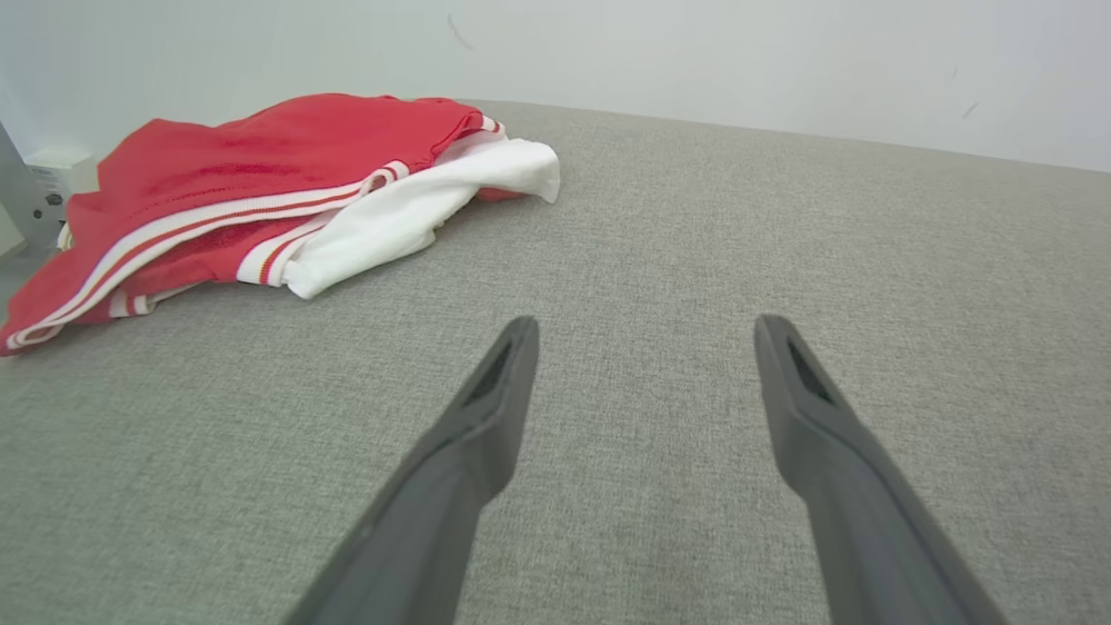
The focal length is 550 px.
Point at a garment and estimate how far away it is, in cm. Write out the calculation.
Pixel: (222, 196)
Opposite edges: (72, 239), (547, 148)
Size in the image = √((547 − 72)² + (239 − 148)²) = 484 px
Actual size ≈ 20.2 cm
Depth = focal length × actual size ÷ size in the image = 550 × 20.2 ÷ 484 = 23.0 cm
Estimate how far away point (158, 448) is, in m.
0.175
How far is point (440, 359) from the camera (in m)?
0.204
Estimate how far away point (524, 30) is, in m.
0.570
